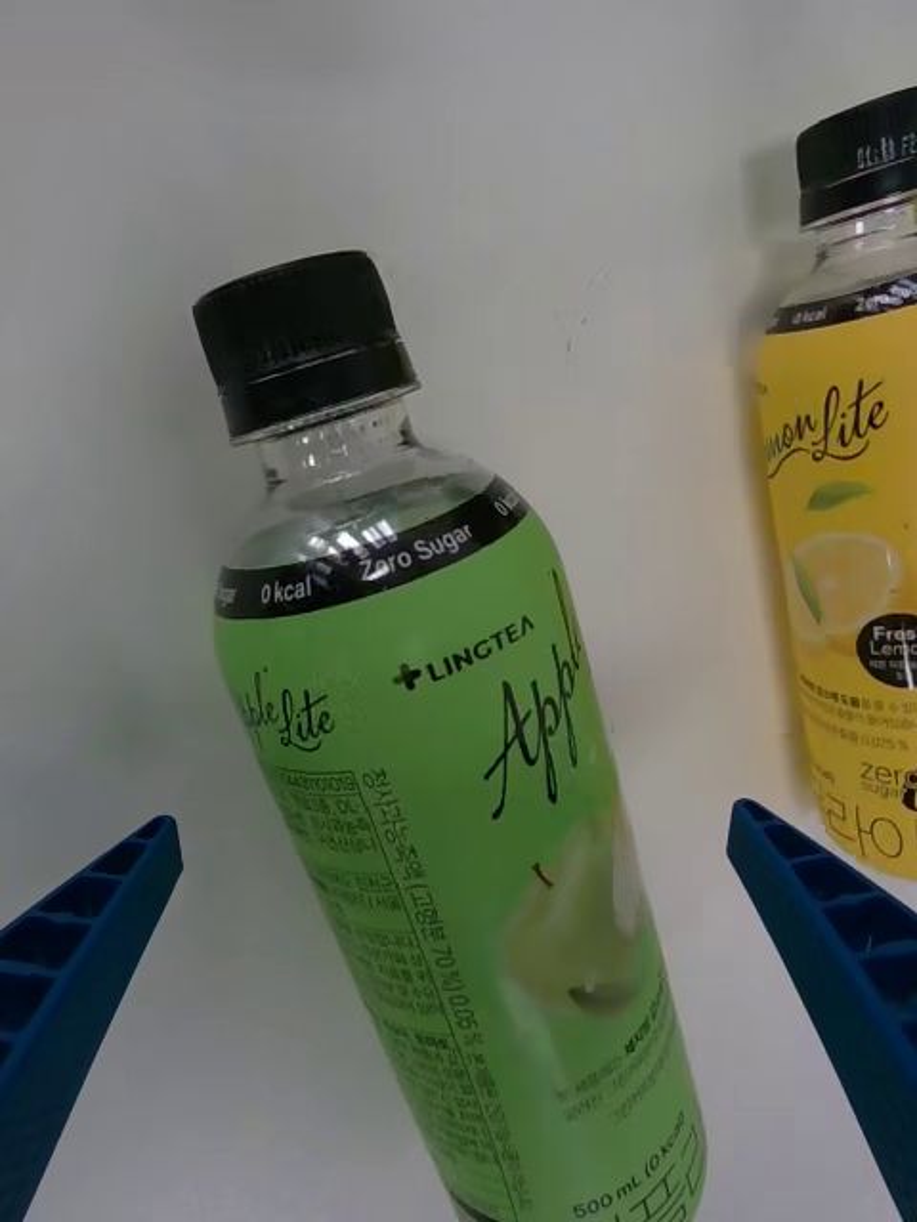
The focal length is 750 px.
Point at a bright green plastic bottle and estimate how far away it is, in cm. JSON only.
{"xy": [438, 764], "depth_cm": 11.1}
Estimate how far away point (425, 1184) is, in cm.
20.3
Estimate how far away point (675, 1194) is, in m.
0.152
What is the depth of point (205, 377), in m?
0.144
